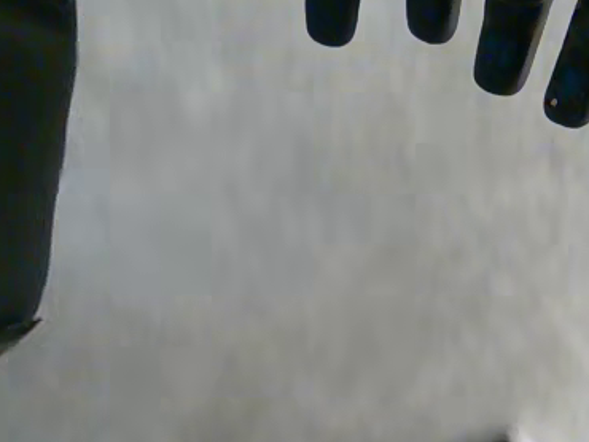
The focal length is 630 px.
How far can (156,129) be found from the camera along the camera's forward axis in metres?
0.63

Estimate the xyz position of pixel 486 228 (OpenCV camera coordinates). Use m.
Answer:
(0.247, 0.010, 0.804)

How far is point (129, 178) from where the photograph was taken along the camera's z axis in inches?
25.75

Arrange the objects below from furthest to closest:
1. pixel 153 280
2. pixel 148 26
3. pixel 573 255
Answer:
pixel 573 255 → pixel 153 280 → pixel 148 26

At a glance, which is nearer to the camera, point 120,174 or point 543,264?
point 120,174

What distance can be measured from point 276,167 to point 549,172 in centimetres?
34.8

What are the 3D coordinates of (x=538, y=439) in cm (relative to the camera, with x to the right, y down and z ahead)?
(44.9, 40.1, 111.3)

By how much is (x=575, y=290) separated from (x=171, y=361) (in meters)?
0.59

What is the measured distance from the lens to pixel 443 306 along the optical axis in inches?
34.01

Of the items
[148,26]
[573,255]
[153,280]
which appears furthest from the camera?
[573,255]

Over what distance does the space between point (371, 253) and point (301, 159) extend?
0.17 metres

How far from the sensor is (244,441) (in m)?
0.92

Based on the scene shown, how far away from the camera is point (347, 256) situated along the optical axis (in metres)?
0.78

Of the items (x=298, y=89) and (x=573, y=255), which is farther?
(x=573, y=255)

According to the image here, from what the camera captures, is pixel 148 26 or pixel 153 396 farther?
pixel 153 396

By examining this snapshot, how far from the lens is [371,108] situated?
674 mm

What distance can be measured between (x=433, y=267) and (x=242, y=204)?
0.28 metres

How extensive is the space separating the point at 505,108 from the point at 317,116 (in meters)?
0.22

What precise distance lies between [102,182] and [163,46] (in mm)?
154

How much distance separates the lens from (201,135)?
0.65 metres

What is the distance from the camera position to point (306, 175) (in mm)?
700

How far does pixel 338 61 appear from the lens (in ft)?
2.09

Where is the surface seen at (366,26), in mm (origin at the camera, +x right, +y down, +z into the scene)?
(71, -189, 624)
